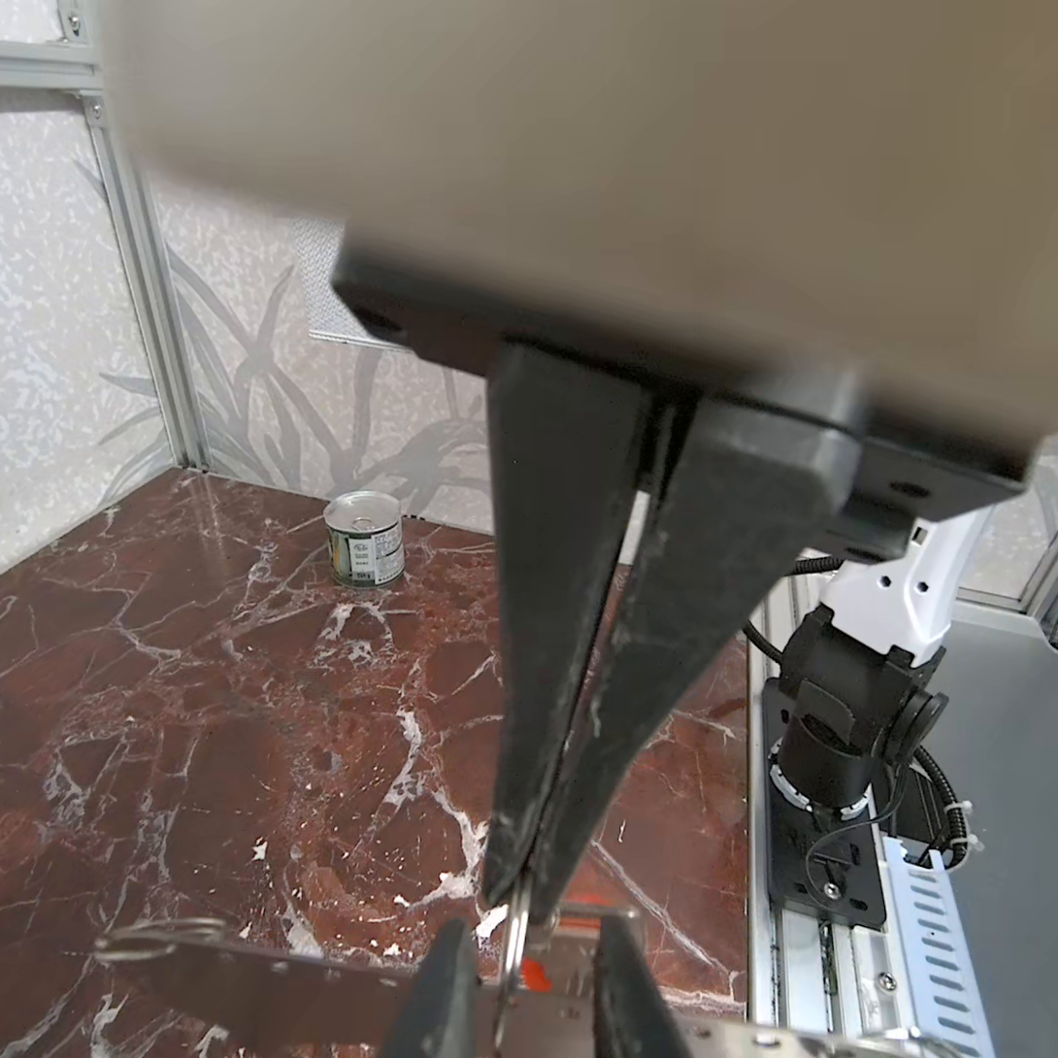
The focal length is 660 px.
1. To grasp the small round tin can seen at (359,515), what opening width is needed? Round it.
0.07 metres
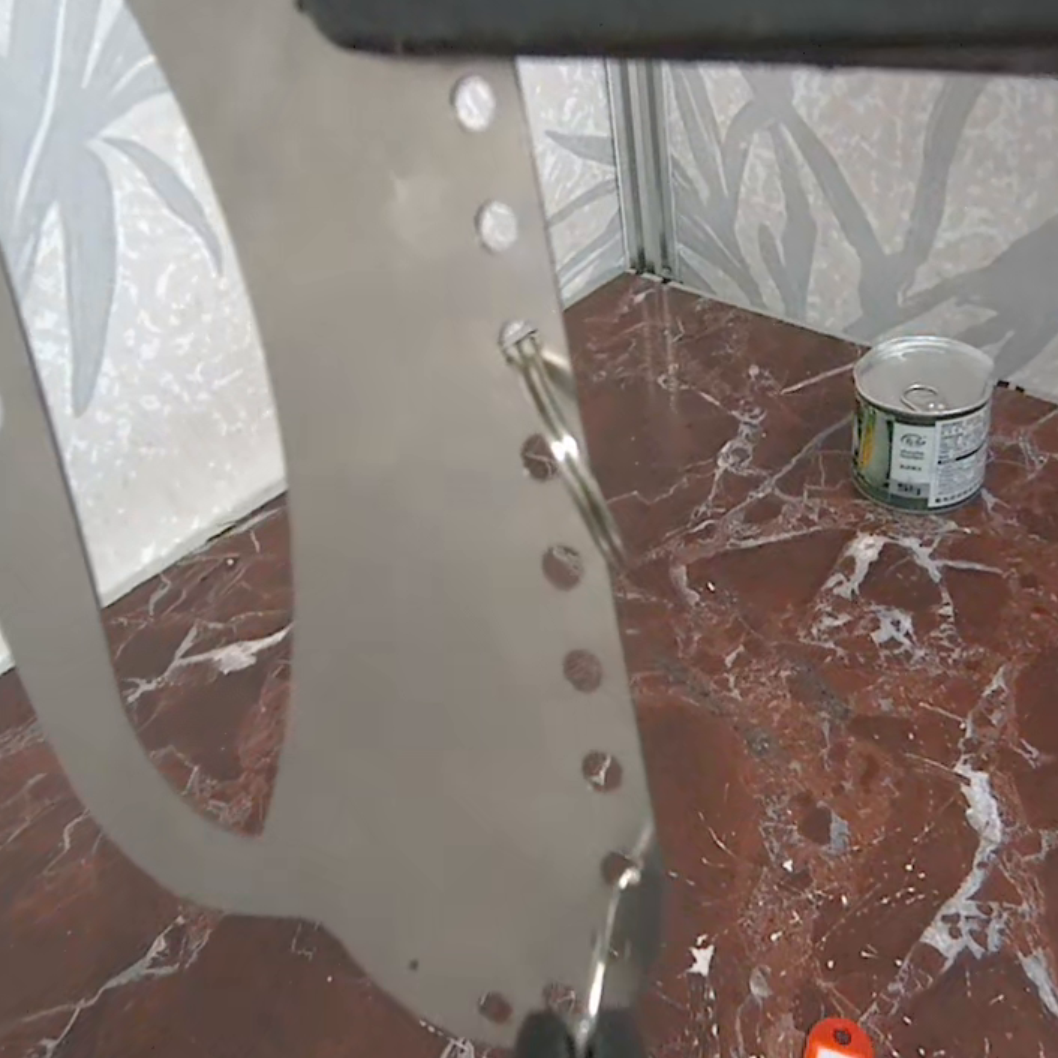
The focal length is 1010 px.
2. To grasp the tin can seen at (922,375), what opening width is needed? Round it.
0.07 metres
